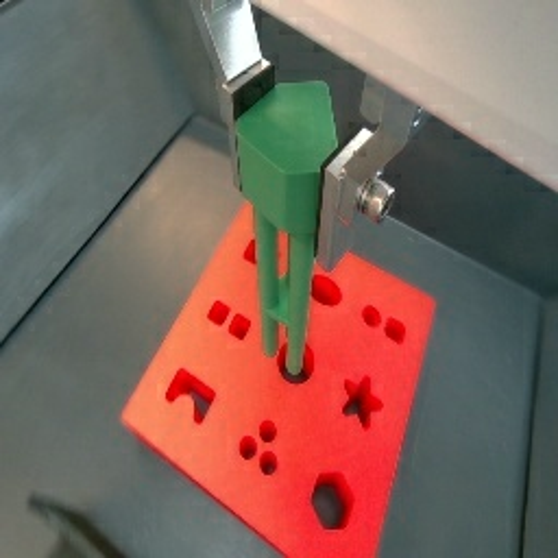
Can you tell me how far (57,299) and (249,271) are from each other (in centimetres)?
24.0

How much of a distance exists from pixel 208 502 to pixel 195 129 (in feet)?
1.332

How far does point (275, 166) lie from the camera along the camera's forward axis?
11.6cm

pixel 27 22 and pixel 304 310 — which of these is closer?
pixel 304 310

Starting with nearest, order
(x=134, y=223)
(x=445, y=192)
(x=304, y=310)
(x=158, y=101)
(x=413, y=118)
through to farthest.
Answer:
(x=413, y=118) → (x=304, y=310) → (x=445, y=192) → (x=134, y=223) → (x=158, y=101)

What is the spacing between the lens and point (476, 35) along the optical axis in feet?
0.198

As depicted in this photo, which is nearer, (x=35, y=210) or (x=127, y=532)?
(x=127, y=532)

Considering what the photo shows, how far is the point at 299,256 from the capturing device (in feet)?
0.488

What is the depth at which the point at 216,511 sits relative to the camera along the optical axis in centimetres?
31.8

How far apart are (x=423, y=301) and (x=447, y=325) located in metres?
0.069

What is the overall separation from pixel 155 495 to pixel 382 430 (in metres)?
0.217

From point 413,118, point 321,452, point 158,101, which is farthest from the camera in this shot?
point 158,101

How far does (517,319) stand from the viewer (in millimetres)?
407

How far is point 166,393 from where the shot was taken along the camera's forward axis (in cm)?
31.6

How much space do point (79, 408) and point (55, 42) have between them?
35.0 cm

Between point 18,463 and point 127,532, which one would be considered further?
point 18,463

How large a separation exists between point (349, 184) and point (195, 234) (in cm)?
37.0

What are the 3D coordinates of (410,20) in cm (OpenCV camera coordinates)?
(2.8, -4.0, 6.9)

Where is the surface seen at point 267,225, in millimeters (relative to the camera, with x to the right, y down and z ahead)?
(-3, -18, 153)

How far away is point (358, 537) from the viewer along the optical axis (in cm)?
26.8

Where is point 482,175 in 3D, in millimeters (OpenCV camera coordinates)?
(234, -86, 376)

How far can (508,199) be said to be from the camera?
376 mm

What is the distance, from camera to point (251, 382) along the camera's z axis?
32.0 centimetres
